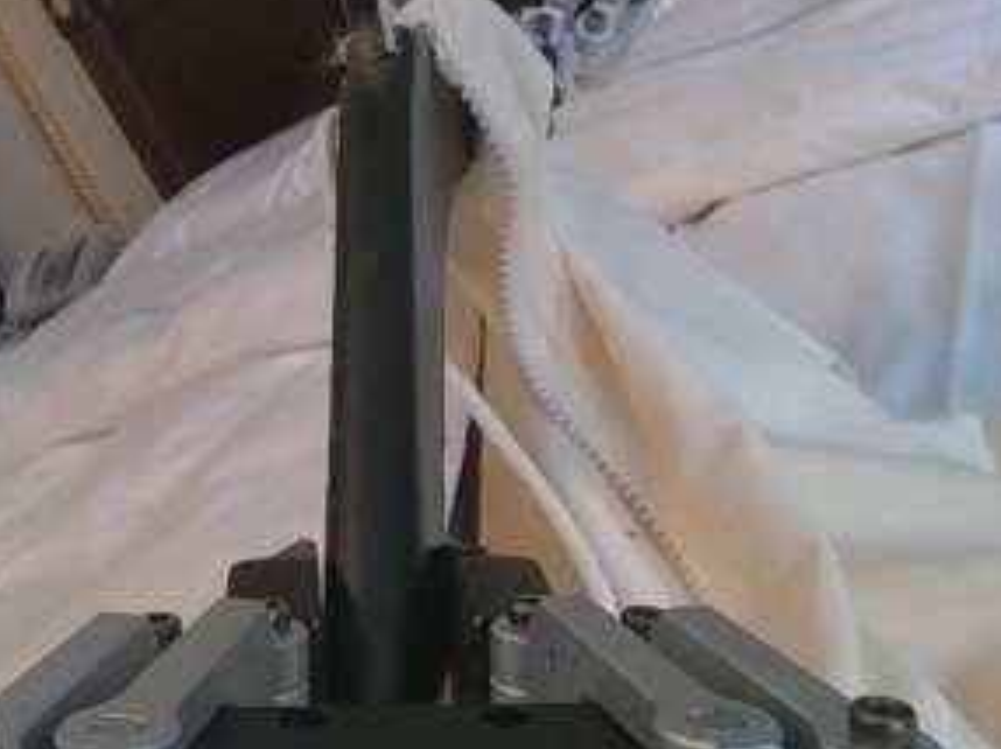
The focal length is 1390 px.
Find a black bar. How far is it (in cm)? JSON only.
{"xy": [400, 113], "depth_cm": 27.1}
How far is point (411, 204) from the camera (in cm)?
25.5
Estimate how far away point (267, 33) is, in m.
2.23
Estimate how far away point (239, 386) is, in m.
1.02
